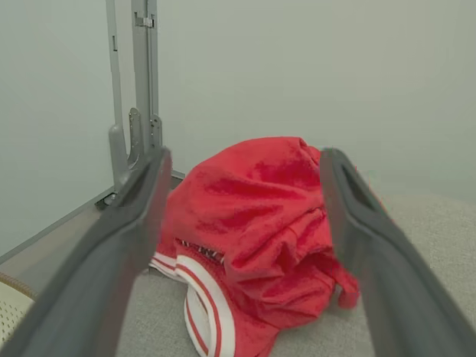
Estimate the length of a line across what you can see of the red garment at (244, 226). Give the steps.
Actual size ~ 14.3 cm
Endpoints: (208, 158), (298, 326)
Apparent size = sqrt((298 - 208)**2 + (326 - 158)**2) = 191 px
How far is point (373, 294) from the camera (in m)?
0.07
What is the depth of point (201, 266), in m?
0.29
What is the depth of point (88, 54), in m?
0.81
